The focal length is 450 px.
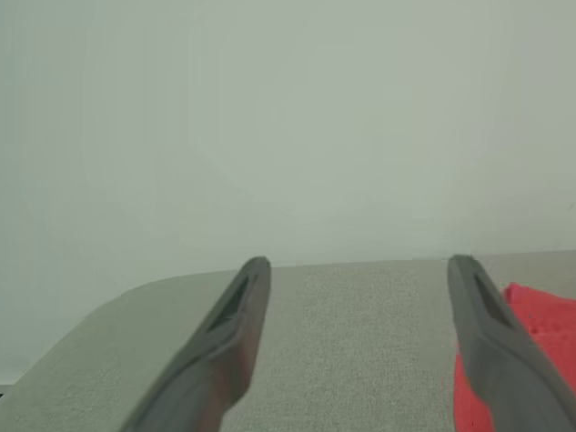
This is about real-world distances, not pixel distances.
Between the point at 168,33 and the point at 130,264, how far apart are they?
13.87 inches

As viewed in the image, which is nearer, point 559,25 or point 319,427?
point 319,427

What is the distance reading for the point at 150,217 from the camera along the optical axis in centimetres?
71.1

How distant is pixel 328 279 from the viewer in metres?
0.47

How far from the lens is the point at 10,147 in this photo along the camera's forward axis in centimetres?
72.1

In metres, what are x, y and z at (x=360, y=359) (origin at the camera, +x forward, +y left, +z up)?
(0.324, -0.055, -0.110)

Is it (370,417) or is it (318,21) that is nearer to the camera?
(370,417)

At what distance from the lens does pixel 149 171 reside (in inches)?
27.09

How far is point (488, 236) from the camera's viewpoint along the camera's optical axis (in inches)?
24.46

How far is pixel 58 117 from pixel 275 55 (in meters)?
0.33

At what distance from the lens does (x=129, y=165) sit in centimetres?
69.2

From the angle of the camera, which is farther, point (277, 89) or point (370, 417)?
point (277, 89)

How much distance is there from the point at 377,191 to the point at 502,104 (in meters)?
0.20

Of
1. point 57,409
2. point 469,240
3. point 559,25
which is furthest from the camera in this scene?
point 469,240

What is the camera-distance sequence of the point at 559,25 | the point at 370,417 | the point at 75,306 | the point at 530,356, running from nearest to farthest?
the point at 530,356 < the point at 370,417 < the point at 559,25 < the point at 75,306

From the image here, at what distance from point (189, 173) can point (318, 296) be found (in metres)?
0.33

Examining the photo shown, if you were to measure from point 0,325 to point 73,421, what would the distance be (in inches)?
24.24

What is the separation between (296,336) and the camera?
371 millimetres

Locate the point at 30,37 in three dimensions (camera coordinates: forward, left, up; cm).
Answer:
(66.3, 34.5, 24.0)

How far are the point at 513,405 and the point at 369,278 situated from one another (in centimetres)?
37.7

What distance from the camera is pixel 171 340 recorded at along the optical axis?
413 millimetres

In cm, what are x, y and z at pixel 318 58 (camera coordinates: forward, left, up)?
(59.6, -4.2, 20.5)

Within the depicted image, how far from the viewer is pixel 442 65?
56.7 cm
